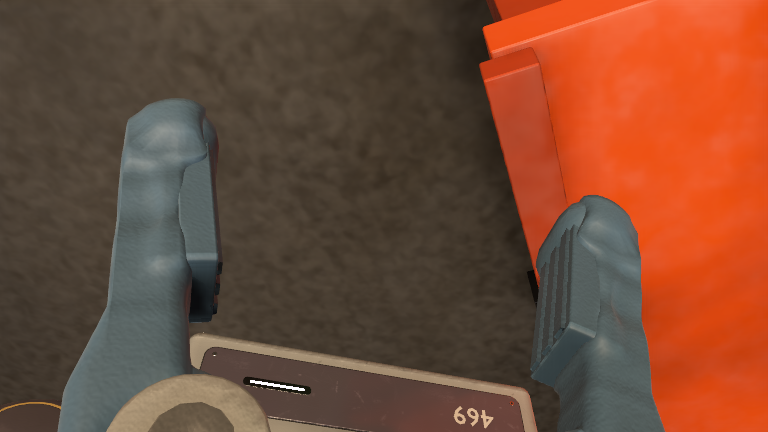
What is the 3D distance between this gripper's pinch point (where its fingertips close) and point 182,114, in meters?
0.045

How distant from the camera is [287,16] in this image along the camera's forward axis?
1.251m

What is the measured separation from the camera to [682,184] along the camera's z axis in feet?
1.592

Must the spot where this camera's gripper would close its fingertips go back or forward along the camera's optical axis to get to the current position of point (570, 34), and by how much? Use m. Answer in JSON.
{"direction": "forward", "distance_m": 0.279}

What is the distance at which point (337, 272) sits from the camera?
1.763 meters

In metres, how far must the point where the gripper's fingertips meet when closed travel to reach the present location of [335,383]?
0.356

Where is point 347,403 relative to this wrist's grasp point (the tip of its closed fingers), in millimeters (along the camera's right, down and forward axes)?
(-30, 152, 314)

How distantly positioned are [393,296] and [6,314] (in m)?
1.317

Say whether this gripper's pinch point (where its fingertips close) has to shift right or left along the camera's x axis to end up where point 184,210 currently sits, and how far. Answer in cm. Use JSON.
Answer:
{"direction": "left", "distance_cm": 3.3}

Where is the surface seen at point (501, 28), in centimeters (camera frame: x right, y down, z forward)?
(9.1, -14.5, 43.5)

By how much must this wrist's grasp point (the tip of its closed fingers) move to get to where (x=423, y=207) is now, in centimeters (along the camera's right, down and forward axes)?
(11.0, -1.8, 147.0)

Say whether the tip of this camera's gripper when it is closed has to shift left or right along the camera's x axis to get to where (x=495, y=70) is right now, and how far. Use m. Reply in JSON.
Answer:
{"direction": "right", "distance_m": 0.078}

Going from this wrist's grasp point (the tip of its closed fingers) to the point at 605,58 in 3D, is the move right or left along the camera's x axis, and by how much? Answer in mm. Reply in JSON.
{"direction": "right", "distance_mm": 161}

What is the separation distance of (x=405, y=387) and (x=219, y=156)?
116.3 centimetres

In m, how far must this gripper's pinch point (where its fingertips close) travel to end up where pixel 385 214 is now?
1.488

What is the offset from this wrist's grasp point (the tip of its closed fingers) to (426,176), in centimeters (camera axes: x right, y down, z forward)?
(11.4, -10.1, 140.2)

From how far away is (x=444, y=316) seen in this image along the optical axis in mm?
1891

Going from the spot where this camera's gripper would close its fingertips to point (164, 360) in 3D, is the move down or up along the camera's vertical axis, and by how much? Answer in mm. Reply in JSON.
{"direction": "down", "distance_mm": 24}

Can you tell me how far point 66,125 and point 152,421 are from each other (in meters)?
1.602

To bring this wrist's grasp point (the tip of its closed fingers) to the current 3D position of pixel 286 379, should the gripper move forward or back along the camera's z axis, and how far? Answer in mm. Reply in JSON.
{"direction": "forward", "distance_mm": 316}
